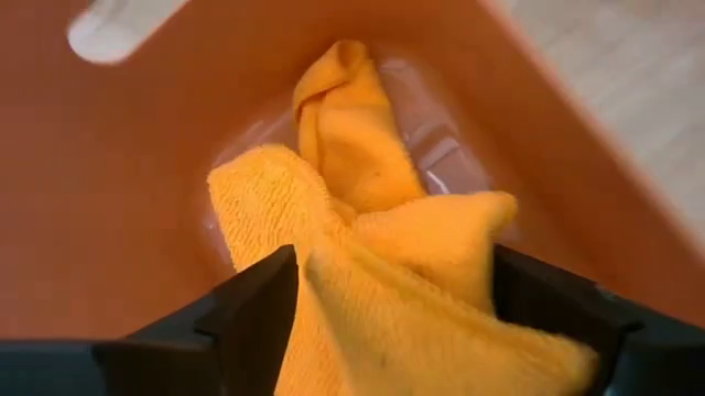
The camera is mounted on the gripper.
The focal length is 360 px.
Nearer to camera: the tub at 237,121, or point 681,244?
point 681,244
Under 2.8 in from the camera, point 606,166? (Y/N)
N
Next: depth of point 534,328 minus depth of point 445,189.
-4.3 in
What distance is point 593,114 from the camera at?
7.0 in
